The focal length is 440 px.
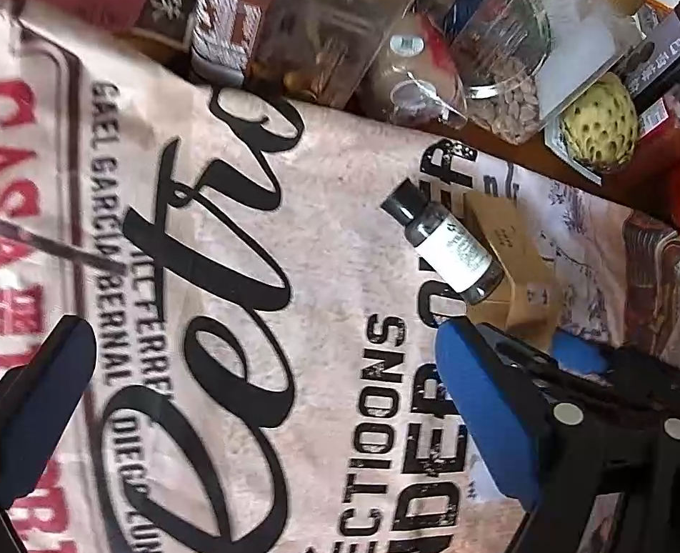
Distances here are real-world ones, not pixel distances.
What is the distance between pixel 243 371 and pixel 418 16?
21.9cm

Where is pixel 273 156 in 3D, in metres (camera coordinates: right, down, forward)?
(-0.033, -0.060, 0.215)

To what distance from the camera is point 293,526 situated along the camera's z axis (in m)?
0.18

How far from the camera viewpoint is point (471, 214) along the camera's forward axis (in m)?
0.25

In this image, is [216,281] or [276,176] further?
[276,176]

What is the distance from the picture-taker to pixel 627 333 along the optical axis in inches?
11.51

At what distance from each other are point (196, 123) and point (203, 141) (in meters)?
0.01

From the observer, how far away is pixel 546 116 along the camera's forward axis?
0.876 feet

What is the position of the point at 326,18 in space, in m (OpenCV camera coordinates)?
(-0.002, -0.097, 0.147)

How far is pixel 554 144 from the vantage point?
1.028 ft

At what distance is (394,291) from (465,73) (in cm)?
14.4

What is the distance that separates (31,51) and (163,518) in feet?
0.68

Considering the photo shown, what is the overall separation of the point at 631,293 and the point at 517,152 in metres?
0.15

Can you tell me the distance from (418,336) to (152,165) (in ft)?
0.52

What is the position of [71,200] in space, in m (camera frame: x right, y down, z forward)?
(-0.122, -0.032, 0.171)

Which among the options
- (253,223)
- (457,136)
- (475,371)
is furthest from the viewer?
(457,136)

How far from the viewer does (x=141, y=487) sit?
0.532ft

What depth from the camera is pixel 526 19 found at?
0.20m

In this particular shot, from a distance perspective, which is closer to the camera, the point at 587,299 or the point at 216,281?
the point at 216,281

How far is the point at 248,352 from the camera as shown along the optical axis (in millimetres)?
194

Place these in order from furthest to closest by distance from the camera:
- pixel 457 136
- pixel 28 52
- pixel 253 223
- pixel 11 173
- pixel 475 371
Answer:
pixel 457 136 > pixel 253 223 > pixel 11 173 > pixel 28 52 > pixel 475 371

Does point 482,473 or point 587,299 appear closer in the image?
point 482,473

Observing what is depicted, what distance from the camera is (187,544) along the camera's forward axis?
0.533 ft
